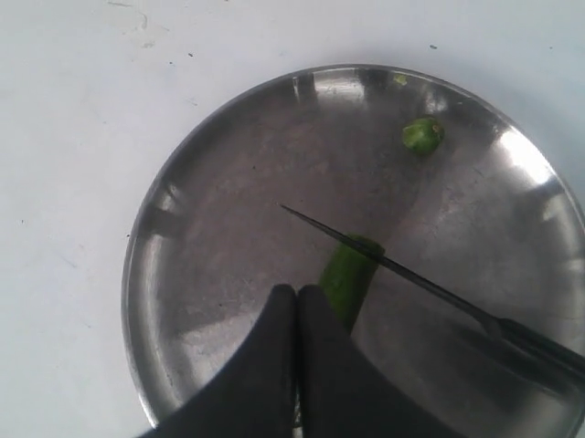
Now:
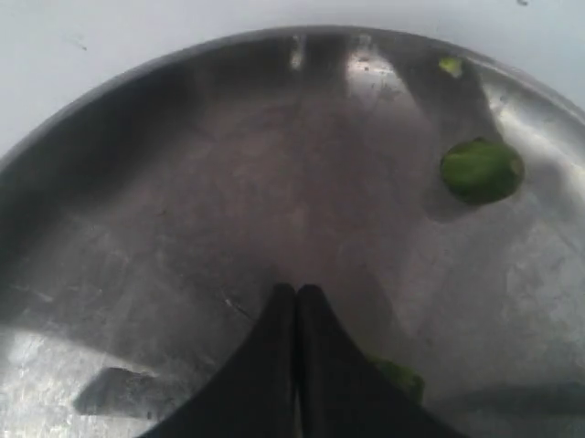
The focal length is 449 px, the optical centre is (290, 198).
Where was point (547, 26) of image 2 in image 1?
[452, 50]
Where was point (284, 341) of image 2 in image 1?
on the gripper
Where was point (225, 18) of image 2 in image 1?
[258, 74]
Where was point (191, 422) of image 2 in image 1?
on the gripper
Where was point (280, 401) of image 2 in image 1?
on the gripper
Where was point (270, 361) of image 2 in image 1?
on the gripper
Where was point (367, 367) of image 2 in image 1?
on the gripper
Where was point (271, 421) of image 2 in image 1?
on the gripper
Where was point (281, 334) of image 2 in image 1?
on the gripper
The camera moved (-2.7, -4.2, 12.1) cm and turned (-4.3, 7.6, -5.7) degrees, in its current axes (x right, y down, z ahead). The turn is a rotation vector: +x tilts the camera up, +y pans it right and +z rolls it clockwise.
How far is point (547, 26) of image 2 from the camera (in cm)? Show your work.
In image 1: (452, 50)
Lens distortion: small
With the camera's turn undone = (452, 50) rotated by (4.3, -7.6, 5.7) degrees = (406, 32)
Parallax in x = 406 - 547 = -141 px
Pixels from centre = 406 - 290 = 116 px
Depth = (focal length * move right - pixels from centre * move ahead) / parallax = (449 * (-2.7) - 116 * 12.1) / (-141) = (-1212.3 - 1403.6) / (-141) = -2615.9 / (-141) = 18.6 cm
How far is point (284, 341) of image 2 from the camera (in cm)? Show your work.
In image 1: it moves with the camera, so can't triangulate
Estimated depth ~ 8.7 cm
